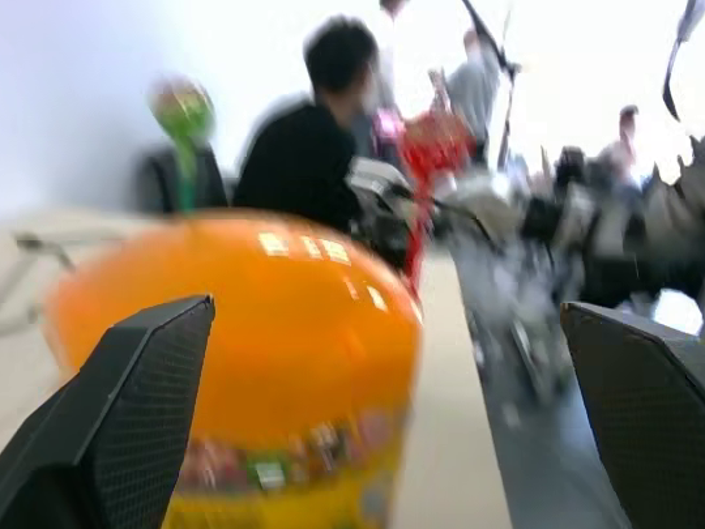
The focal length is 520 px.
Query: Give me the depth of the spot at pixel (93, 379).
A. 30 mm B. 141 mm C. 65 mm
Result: C
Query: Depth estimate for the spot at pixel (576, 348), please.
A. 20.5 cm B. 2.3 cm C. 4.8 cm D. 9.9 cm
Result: D
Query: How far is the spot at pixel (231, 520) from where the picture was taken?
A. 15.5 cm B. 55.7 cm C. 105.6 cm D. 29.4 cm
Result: A
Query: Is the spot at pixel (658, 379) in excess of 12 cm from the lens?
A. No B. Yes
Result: A
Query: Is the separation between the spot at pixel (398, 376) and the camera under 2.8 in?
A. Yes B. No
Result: B
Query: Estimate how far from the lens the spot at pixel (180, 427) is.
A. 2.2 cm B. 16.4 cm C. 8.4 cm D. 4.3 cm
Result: C
